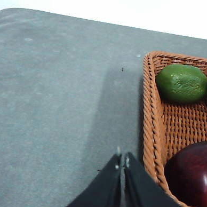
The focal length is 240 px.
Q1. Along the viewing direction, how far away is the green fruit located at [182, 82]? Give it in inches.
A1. 13.0

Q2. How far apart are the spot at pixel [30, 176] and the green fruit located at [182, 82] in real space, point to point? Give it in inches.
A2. 8.8

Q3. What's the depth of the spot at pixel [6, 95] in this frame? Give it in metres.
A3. 0.360

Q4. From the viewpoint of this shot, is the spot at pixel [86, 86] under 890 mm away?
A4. yes

